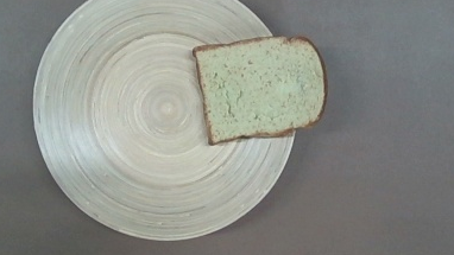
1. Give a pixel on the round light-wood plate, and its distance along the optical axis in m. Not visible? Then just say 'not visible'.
(123, 122), 0.559 metres
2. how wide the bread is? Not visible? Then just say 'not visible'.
0.142 metres
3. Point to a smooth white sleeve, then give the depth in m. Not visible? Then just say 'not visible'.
not visible
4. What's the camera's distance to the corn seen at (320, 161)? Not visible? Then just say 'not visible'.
not visible
